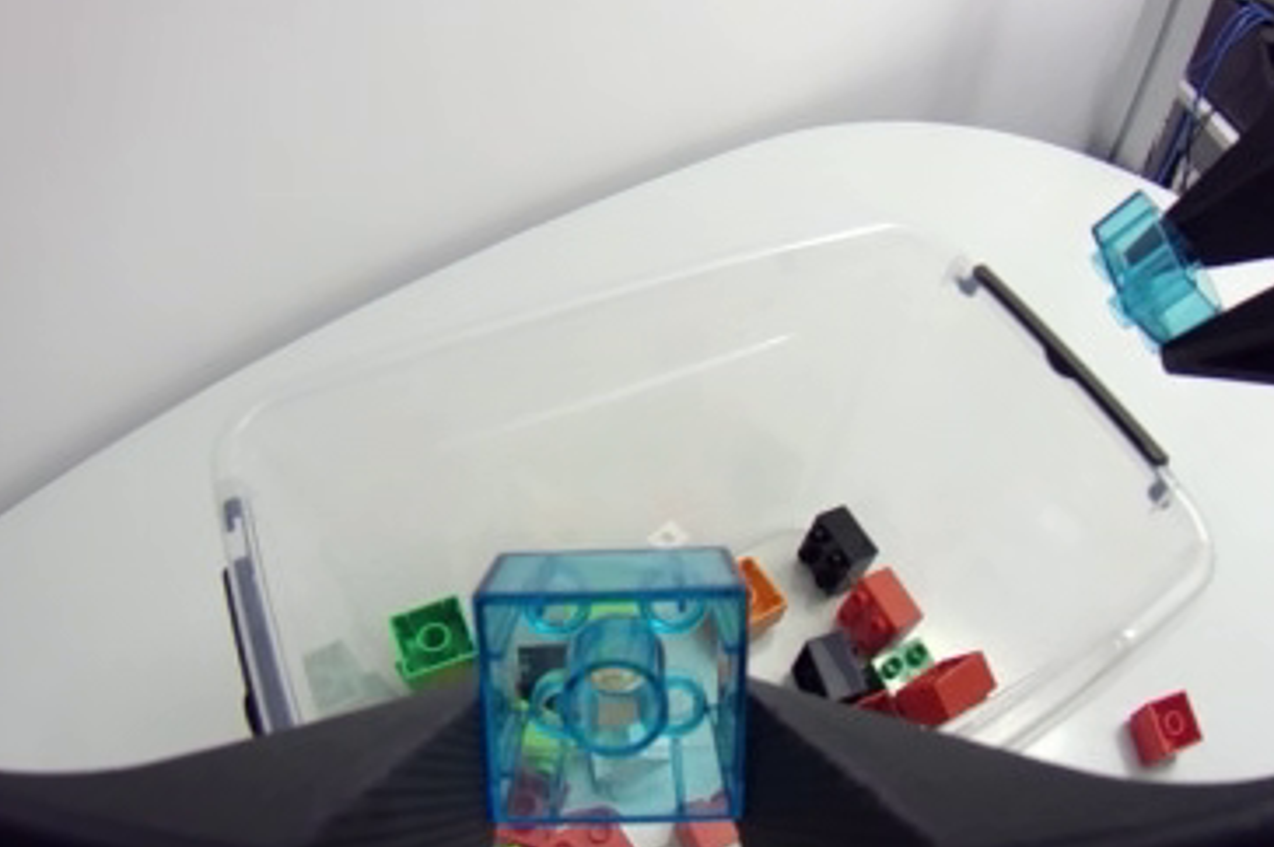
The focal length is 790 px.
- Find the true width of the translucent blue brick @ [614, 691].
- About 3.0 cm
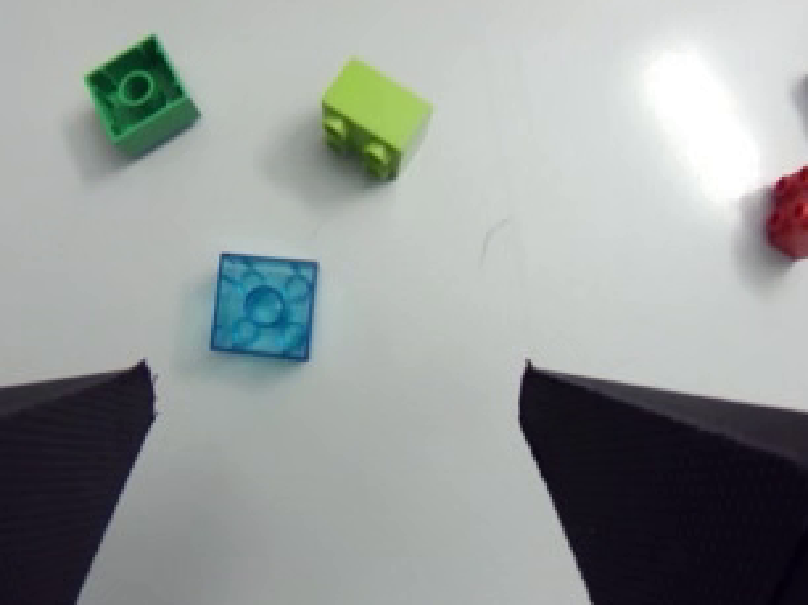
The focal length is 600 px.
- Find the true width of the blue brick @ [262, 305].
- About 3.1 cm
